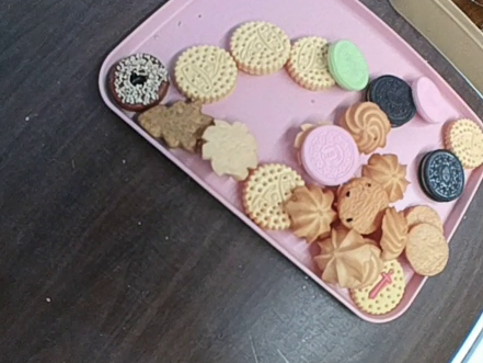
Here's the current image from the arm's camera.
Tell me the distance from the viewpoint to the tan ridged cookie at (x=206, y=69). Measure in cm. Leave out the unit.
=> 26.2
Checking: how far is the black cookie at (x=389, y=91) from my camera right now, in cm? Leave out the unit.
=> 28.6
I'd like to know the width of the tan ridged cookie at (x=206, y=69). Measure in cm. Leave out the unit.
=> 4.6
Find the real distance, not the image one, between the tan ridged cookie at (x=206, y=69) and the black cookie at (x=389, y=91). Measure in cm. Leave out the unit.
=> 15.1
